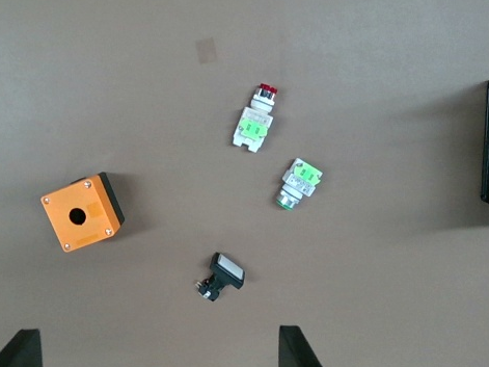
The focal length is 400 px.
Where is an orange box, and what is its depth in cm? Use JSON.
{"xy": [84, 213], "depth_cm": 51.7}
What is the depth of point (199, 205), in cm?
55.2
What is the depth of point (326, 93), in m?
0.514
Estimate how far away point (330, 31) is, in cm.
50.0
